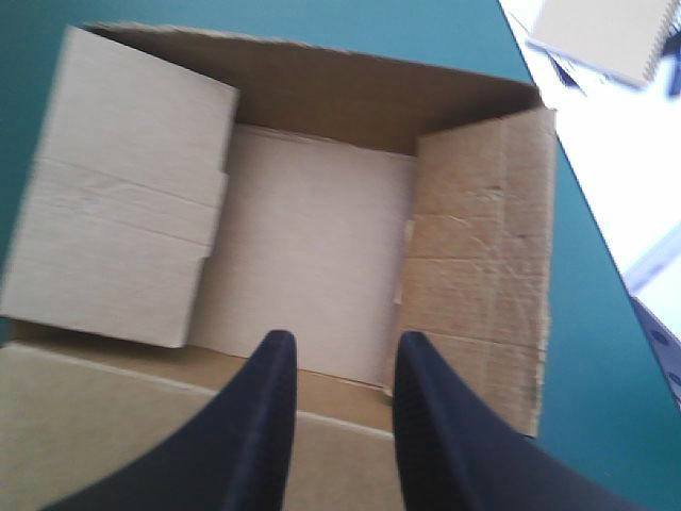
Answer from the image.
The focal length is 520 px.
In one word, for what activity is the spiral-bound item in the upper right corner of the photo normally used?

Writing

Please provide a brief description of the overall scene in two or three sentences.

An empty brown cardboard box with its flaps spread apart rests on a teal surface. Two dark gripper fingers extend into view from the bottom of the image. A spiral-bound notebook is partly visible in the upper right corner, against a bright white area.

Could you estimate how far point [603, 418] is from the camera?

36.3 centimeters

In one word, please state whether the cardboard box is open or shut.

Open

